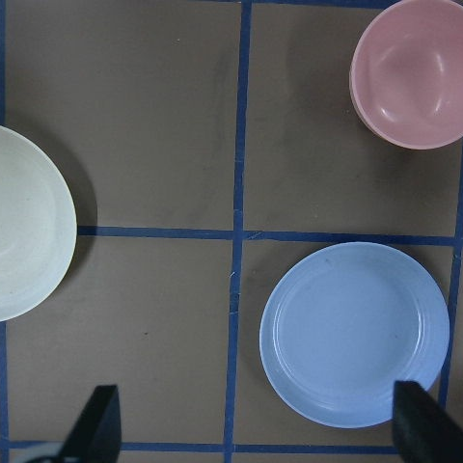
The blue plate at x=356, y=322 sideways from the fingers: how far? In m, please. Reply in plain English.
=> About 0.135 m right.
My fingers vs the pink plate at x=422, y=79: how far apart, left to right? In m, please. Reply in plain English.
=> 0.192 m right to line up with the pink plate at x=422, y=79.
If the hand keeps moving straight where it points, how far until the fingertips are level with the pink plate at x=422, y=79? In m, please. Reply in plain English.
=> About 0.314 m along the axis.
Along the approach axis, how far is the blue plate at x=356, y=322 ahead of the jaws? In m, please. Reply in plain English.
=> I'd say 0.322 m.
